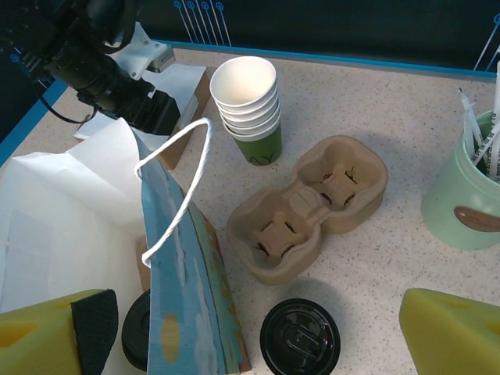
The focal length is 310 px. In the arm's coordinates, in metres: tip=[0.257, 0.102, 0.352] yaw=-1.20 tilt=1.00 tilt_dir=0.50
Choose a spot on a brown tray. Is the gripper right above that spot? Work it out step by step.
Brown tray: pixel (301, 205)
Spot straight below the gripper: (306, 350)
Error right in the image ≈ 0.012 m
Error up in the image ≈ 0.157 m
Image right, in the arm's axes = (cos(yaw), sin(yaw)) = (cos(-1.20), sin(-1.20)) = (0.362, -0.932)
Image up, in the arm's axes = (-sin(yaw), cos(yaw)) = (0.932, 0.362)
Move = error right · image right + error up · image up = 0.012 · (0.362, -0.932) + 0.157 · (0.932, 0.362) = (0.151, 0.046) m
New position = tip + move = (0.257, 0.102) + (0.151, 0.046) = (0.408, 0.148) m
Distance to move = √(0.151² + 0.046²) = 0.158 m
Lined up (within 0.02 m)? 0.158 ≥ 0.02, so no
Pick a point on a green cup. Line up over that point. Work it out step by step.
Green cup: pixel (462, 195)
Spot straight below the gripper: (306, 350)
Error right in the image ≈ 0.184 m
Error up in the image ≈ 0.142 m
Image right, in the arm's axes = (cos(yaw), sin(yaw)) = (cos(-1.20), sin(-1.20)) = (0.362, -0.932)
Image up, in the arm's axes = (-sin(yaw), cos(yaw)) = (0.932, 0.362)
Move = error right · image right + error up · image up = 0.184 · (0.362, -0.932) + 0.142 · (0.932, 0.362) = (0.199, -0.120) m
New position = tip + move = (0.257, 0.102) + (0.199, -0.120) = (0.456, -0.018) m
Distance to move = √(0.199² + (-0.120)²) = 0.232 m
Lined up already (within 0.02 m)? 0.232 ≥ 0.02, so no
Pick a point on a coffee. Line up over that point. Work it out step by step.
Coffee: pixel (135, 336)
Spot straight below the gripper: (306, 350)
Error right in the image ≈ -0.167 m
Error up in the image ≈ 0.011 m
Image right, in the arm's axes = (cos(yaw), sin(yaw)) = (cos(-1.20), sin(-1.20)) = (0.362, -0.932)
Image up, in the arm's axes = (-sin(yaw), cos(yaw)) = (0.932, 0.362)
Move = error right · image right + error up · image up = -0.167 · (0.362, -0.932) + 0.011 · (0.932, 0.362) = (-0.050, 0.160) m
New position = tip + move = (0.257, 0.102) + (-0.050, 0.160) = (0.207, 0.262) m
Distance to move = √((-0.050)² + 0.160²) = 0.168 m
Lined up already (within 0.02 m)? 0.168 ≥ 0.02, so no
